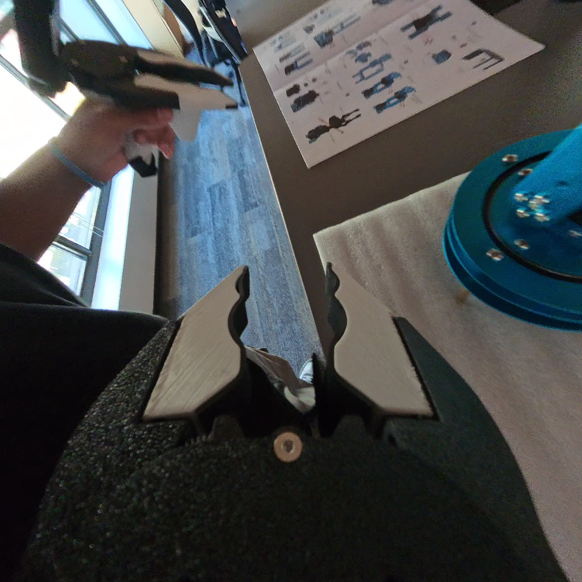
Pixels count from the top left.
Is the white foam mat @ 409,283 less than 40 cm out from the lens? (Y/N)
Y

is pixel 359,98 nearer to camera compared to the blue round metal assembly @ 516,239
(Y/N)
N

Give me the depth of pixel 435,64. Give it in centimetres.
31.9 cm

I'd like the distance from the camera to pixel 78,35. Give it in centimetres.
263.6 cm

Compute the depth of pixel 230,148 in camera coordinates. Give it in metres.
2.345 m

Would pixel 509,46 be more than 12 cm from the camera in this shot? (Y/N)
Y

